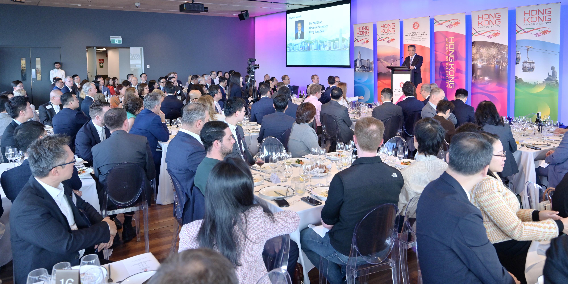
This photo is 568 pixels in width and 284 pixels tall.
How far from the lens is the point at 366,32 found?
41.3ft

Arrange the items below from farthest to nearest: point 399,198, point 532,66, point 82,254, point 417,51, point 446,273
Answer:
point 417,51 → point 532,66 → point 399,198 → point 82,254 → point 446,273

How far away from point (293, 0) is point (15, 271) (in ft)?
41.1

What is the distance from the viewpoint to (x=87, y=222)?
109 inches

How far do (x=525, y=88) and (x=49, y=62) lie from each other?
50.0 ft

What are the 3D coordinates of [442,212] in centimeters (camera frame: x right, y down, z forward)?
(84, 37, 217)

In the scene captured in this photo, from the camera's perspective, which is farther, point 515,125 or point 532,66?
point 532,66

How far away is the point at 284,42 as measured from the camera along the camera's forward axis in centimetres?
1684

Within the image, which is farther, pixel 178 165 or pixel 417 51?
pixel 417 51

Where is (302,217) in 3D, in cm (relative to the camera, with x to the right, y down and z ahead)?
(14, 58, 316)

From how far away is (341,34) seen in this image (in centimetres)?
1367

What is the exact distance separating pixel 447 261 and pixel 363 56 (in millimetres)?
11317

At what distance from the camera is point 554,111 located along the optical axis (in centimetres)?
834

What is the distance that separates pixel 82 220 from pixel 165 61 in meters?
15.5

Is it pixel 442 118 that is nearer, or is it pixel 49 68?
pixel 442 118

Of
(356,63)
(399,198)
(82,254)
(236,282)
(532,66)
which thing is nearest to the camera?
(236,282)

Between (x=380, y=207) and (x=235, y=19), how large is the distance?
55.8 feet

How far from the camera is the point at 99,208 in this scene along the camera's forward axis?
4277 millimetres

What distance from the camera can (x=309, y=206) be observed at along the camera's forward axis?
3164mm

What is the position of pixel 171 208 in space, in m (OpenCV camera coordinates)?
(-1.52, 0.90, 5.53)

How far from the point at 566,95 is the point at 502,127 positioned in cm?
445

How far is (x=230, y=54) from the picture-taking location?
18.6 meters

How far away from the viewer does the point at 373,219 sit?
269 cm
